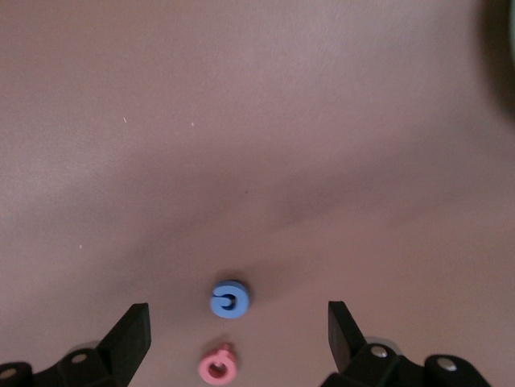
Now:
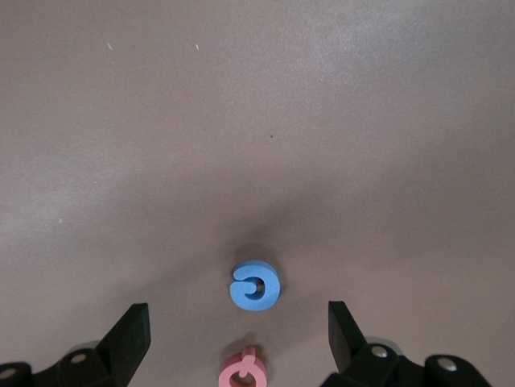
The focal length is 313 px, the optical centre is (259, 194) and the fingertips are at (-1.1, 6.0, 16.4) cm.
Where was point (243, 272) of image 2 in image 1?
[220, 290]
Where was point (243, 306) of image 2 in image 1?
[219, 315]
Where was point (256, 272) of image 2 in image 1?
[231, 290]
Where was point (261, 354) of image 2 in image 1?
[233, 349]
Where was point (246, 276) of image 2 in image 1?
[223, 293]
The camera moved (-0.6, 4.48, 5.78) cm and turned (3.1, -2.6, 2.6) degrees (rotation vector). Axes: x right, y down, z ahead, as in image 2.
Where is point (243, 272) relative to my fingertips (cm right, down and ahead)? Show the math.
Same point in image 1: (220, 290)
Lens distortion: small
With the camera's turn undone = (220, 290) rotated by (-3.1, 2.6, -2.6) degrees = (239, 310)
Shift in y = 310 - 272 = 38 px
Pixels from centre = 310 - 194 = 116 px
Depth = (focal length · move down - pixels from centre · move ahead) / shift = (313 · 4.48 - 116 · 5.78) / 38 = (1402.24 - 670.48) / 38 = 731.76 / 38 = 19.3 cm
Right of the camera = (x - centre x) · depth / focal length = (243 - 259) · 19.3 / 313 = -1.0 cm
Down from the camera = (y - centre y) · depth / focal length = (272 - 194) · 19.3 / 313 = 4.8 cm
Offset = (right, down, depth) - fingertips = (-1.0, 4.8, 19.3) - (-1.1, 6.0, 16.4) = (0.1, -1.2, 2.9) cm
Would closing now pinch that exact spot? no
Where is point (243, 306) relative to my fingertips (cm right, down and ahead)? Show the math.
Same point in image 1: (219, 315)
Lens distortion: small
With the camera's turn undone = (219, 315) rotated by (-3.1, 2.6, -2.6) degrees = (239, 336)
Shift in y = 336 - 306 = 30 px
Pixels from centre = 336 - 194 = 142 px
Depth = (focal length · move down - pixels from centre · move ahead) / shift = (313 · 4.48 - 142 · 5.78) / 30 = (1402.24 - 820.76) / 30 = 581.48 / 30 = 19.4 cm
Right of the camera = (x - centre x) · depth / focal length = (243 - 259) · 19.4 / 313 = -1.0 cm
Down from the camera = (y - centre y) · depth / focal length = (306 - 194) · 19.4 / 313 = 6.9 cm
Offset = (right, down, depth) - fingertips = (-1.0, 6.9, 19.4) - (-1.1, 6.0, 16.4) = (0.1, 0.9, 3.0) cm
Would closing now pinch that exact spot? no
